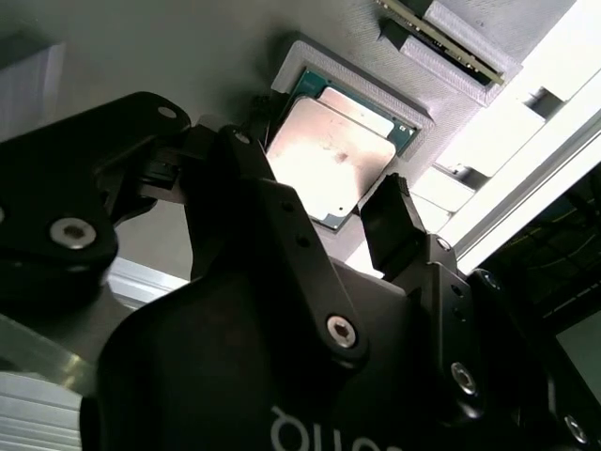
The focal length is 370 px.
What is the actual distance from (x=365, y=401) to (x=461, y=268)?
154 millimetres

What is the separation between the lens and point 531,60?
0.450 ft

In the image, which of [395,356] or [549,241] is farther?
[549,241]

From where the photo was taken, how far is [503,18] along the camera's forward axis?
12.2 centimetres

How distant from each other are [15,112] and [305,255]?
0.111 m

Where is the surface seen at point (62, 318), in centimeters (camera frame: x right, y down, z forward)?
(-4.0, 1.6, 6.2)

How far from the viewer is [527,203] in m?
0.176

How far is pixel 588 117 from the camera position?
0.151 m

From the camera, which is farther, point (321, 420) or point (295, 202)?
point (295, 202)

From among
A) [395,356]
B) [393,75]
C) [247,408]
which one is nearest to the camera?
[247,408]

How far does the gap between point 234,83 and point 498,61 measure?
0.085 meters

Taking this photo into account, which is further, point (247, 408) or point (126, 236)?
point (126, 236)

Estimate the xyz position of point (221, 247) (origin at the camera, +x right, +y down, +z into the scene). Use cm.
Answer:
(-2.0, 0.6, 9.8)

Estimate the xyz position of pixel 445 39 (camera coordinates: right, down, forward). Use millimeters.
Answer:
(40, -51, 101)

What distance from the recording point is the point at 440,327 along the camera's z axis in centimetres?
8.5

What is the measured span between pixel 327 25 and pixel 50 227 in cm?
10.2

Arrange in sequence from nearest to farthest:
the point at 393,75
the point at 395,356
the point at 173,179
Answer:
the point at 395,356 < the point at 173,179 < the point at 393,75

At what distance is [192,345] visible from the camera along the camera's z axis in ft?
0.204

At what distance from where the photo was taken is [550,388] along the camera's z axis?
8.5cm

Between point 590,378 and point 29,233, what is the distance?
1.332 m

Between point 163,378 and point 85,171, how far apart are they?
46mm

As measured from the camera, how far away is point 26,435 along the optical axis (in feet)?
1.091

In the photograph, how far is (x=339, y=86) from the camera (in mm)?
123
